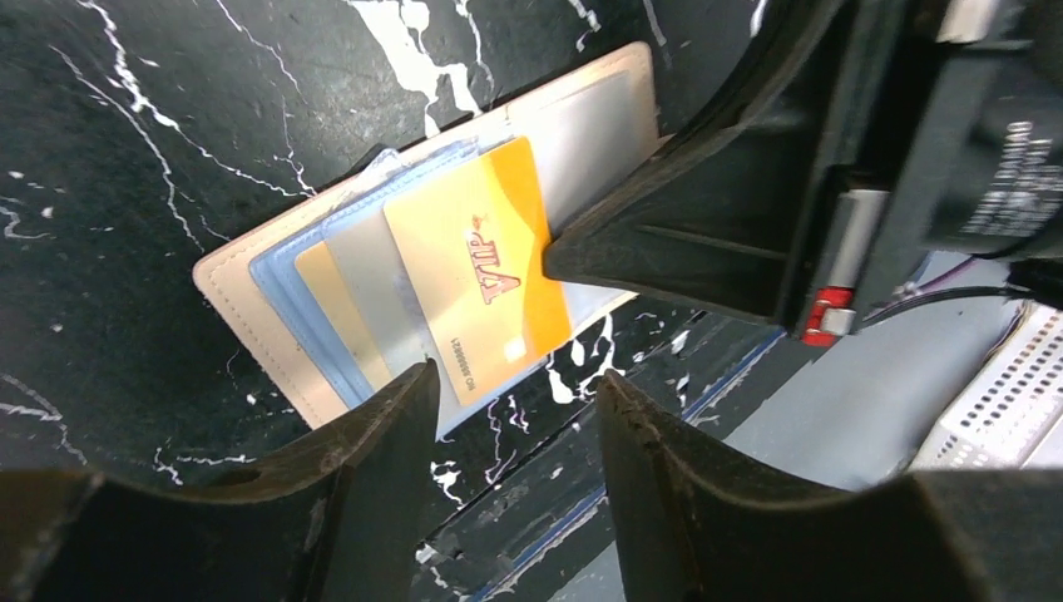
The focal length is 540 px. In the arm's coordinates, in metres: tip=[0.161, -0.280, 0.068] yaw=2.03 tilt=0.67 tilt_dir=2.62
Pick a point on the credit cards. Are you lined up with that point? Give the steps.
Credit cards: pixel (483, 282)
Going straight down, the gripper lands at: (441, 304)
Error right in the image ≈ 0.016 m
Error up in the image ≈ 0.005 m
Image right, in the arm's axes = (cos(yaw), sin(yaw)) = (cos(2.03), sin(2.03)) = (-0.443, 0.896)
Image up, in the arm's axes = (-sin(yaw), cos(yaw)) = (-0.896, -0.443)
Move = error right * image right + error up * image up = 0.016 * (-0.443, 0.896) + 0.005 * (-0.896, -0.443) = (-0.012, 0.012) m
New position = tip + move = (0.161, -0.280) + (-0.012, 0.012) = (0.149, -0.268) m
Distance to move = sqrt((-0.012)^2 + 0.012^2) = 0.017 m
Lined up (within 0.02 m)? 0.017 < 0.02, so yes
